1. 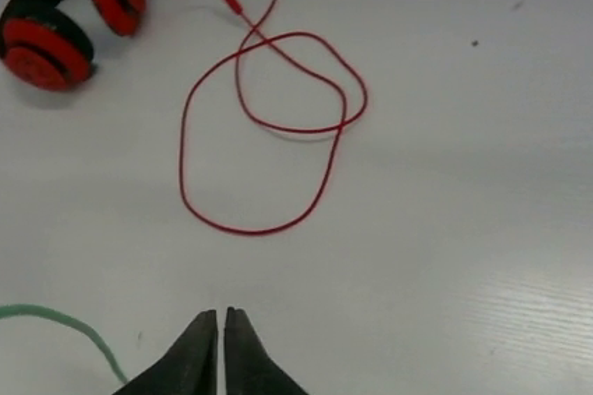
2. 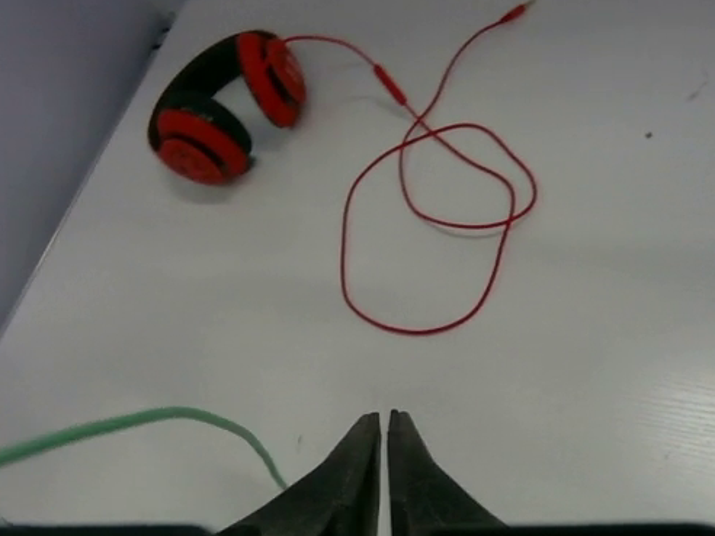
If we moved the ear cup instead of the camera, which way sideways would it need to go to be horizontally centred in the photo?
right
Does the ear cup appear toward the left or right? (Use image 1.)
left
